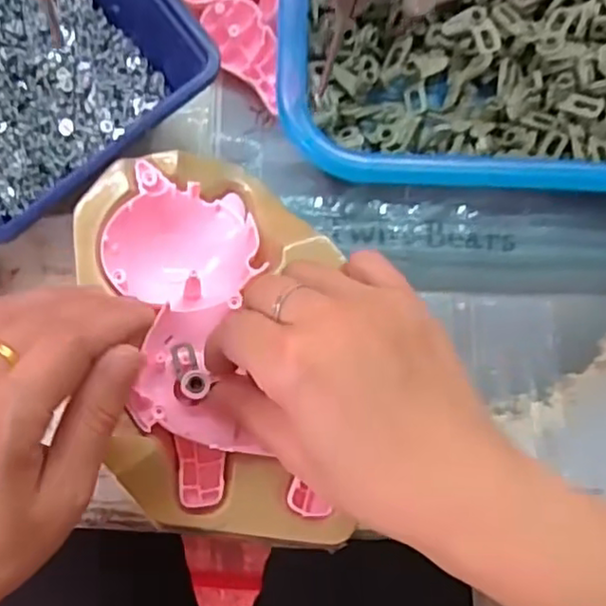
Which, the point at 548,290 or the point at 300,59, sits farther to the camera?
the point at 548,290

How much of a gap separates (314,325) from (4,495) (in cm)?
12.2

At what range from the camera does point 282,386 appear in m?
0.229

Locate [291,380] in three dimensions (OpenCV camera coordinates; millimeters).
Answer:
(-5, 28, 228)

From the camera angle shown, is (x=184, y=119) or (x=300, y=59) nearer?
(x=300, y=59)

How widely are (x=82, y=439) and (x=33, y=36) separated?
0.233 m

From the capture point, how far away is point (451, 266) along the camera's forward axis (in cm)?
38.1

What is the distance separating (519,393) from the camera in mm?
369

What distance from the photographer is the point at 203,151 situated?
14.58 inches

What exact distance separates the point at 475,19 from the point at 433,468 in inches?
10.20

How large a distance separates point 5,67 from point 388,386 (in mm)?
261

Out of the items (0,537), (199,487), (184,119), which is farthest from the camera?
(184,119)

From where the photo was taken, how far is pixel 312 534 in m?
0.293

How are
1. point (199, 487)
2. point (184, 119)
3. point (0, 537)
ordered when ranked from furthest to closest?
point (184, 119), point (199, 487), point (0, 537)

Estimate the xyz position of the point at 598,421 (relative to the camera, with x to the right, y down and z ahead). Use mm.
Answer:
(151, 66, 374)

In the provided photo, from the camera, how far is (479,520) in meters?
0.227

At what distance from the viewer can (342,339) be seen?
0.228 meters

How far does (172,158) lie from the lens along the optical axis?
12.30 inches

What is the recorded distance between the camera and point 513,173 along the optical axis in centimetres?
37.4

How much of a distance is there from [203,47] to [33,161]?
102mm

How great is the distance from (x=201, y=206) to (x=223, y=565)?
792 mm

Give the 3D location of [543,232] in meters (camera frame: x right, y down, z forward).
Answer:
(0.126, -0.034, 0.401)
